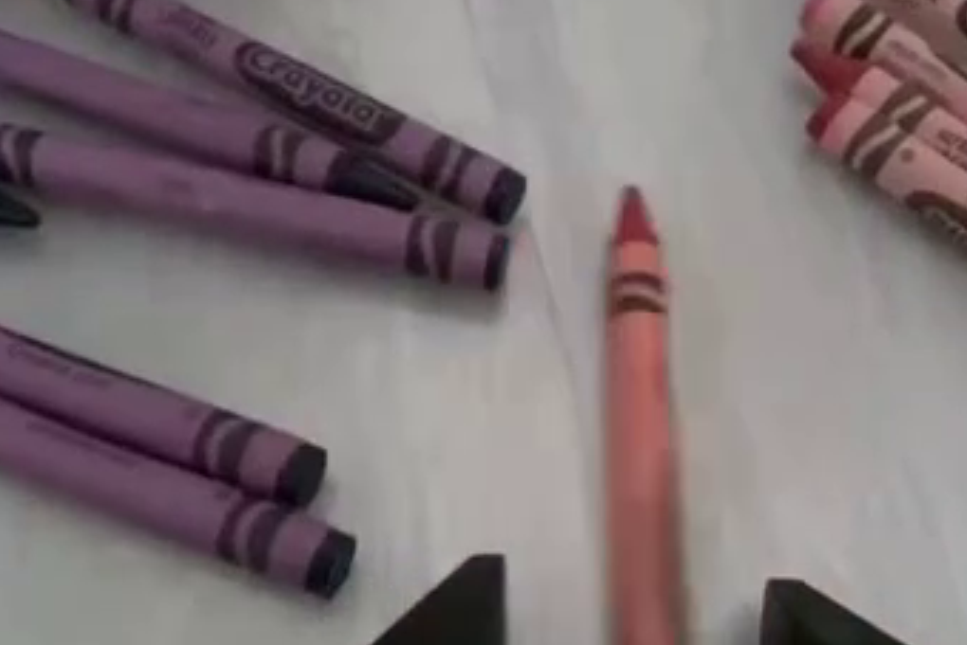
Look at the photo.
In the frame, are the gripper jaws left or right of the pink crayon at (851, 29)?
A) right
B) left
B
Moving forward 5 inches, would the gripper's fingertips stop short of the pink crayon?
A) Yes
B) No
B
